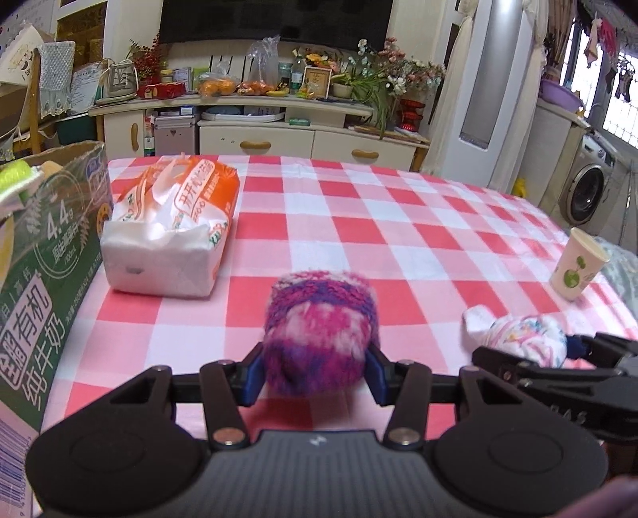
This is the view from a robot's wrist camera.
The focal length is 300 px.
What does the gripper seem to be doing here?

Picking up rolled socks

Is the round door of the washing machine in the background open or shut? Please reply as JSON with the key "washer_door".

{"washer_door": "shut"}

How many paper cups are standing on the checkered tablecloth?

Just one

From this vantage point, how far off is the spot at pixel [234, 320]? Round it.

20 cm

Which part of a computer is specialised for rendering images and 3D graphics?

The graphics card (GPU)

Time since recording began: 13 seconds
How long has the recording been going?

The recording has been going for 13 seconds.

